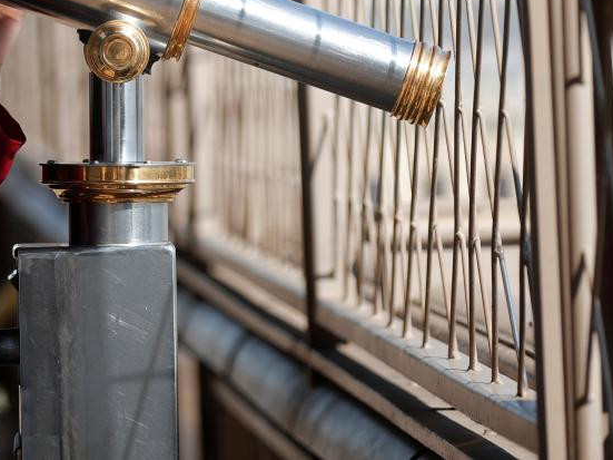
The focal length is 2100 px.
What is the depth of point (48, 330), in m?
2.071
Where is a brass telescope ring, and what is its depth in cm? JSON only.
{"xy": [116, 180], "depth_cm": 208.4}
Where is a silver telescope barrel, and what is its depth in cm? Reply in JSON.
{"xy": [183, 0], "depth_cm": 208.3}
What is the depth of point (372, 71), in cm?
206.6
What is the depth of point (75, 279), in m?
2.068
